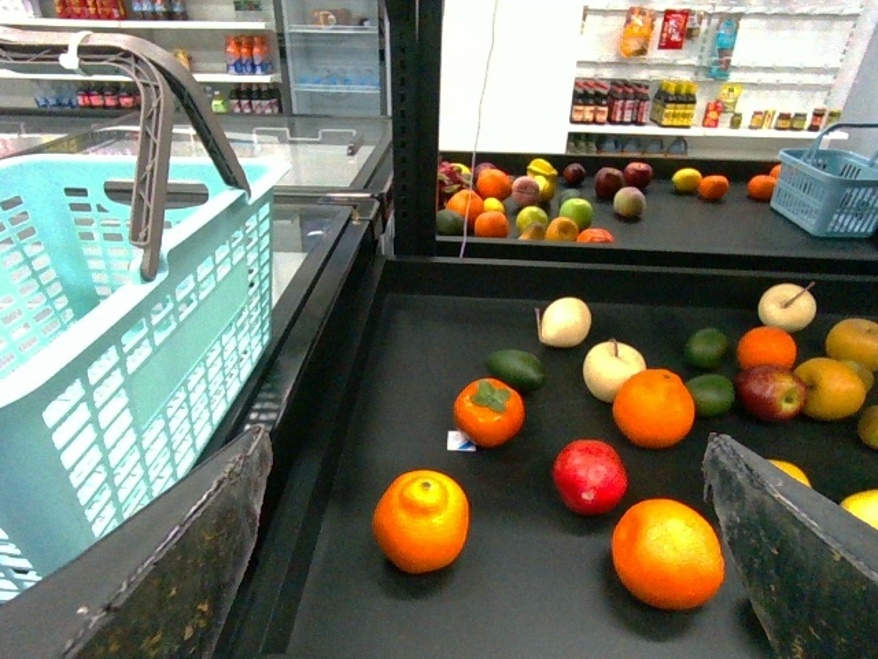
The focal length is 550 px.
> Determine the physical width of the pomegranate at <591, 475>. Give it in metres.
0.075
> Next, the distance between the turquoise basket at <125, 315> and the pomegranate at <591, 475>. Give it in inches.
17.6
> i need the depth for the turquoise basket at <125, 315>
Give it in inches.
11.0
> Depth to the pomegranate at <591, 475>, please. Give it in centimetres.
55.6
